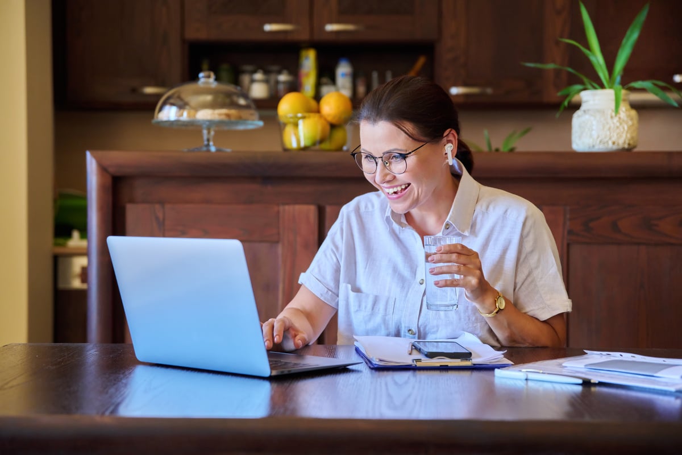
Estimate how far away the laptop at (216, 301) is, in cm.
108.4
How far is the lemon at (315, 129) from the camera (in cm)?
216.8
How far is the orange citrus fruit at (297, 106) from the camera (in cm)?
218.0
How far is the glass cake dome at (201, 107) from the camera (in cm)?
230.5
